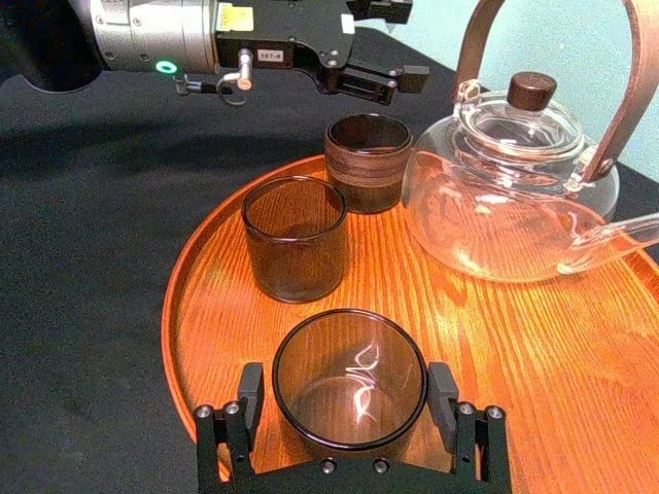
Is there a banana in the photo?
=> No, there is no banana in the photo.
Compute the depth of the tray @ x=535, y=340 in camera coordinates. [inches] Just the number.
=> 9.9
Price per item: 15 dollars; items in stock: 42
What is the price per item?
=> The price per item is 15 dollars.
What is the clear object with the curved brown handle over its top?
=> It is a glass teapot.
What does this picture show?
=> A black gripper is around a dark see-through cup on a round wooden tray that also holds two more cups and a glass teapot, with another robot arm behind.
